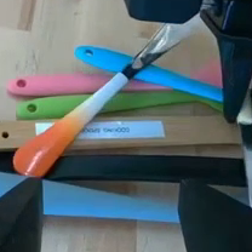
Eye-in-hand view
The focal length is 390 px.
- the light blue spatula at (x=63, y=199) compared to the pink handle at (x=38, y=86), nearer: light blue spatula
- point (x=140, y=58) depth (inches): 12
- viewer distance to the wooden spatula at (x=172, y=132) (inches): 11
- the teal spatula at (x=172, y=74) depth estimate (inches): 12
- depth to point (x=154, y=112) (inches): 12
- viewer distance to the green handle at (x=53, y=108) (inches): 11
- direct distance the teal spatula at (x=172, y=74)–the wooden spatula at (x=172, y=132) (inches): 2
